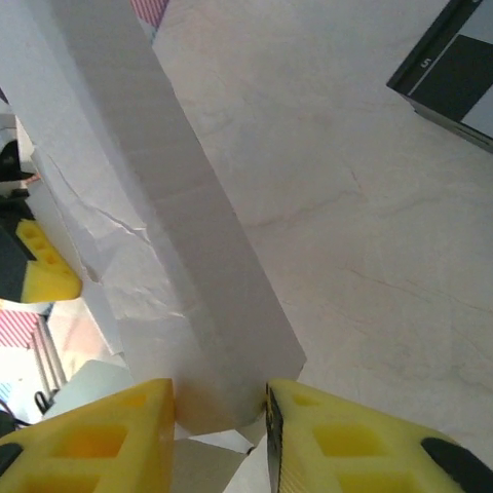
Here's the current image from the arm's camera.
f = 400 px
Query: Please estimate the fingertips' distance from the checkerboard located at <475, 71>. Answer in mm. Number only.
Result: 230
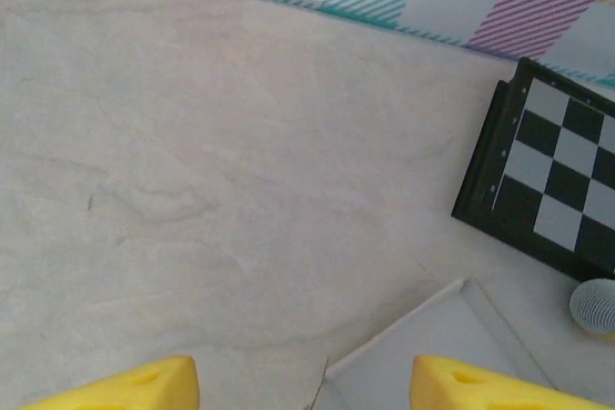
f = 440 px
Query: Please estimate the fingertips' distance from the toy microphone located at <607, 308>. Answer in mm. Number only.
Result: 370
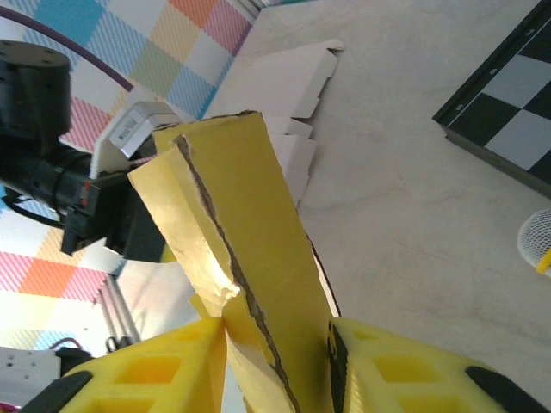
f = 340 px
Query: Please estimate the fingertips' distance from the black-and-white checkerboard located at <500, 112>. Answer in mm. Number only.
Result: 296
